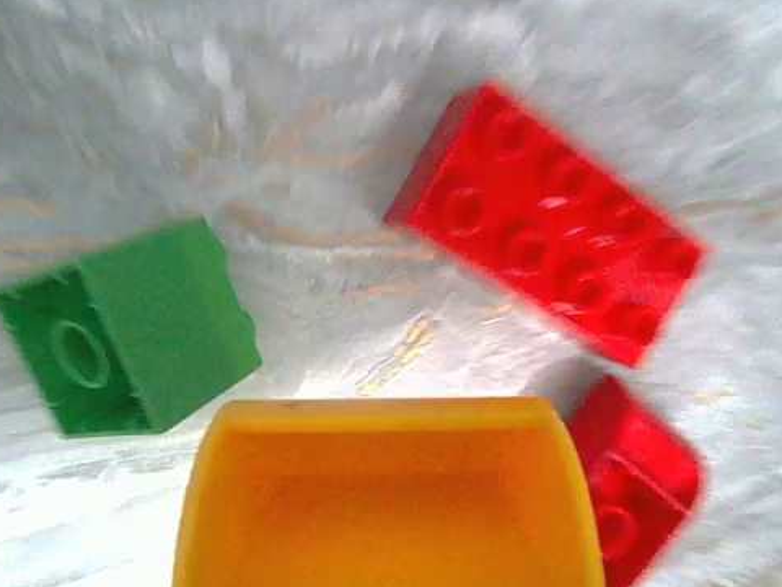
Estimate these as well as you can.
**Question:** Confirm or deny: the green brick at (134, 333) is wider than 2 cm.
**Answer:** Yes.

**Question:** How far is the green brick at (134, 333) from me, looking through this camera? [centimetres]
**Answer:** Around 10.4 cm.

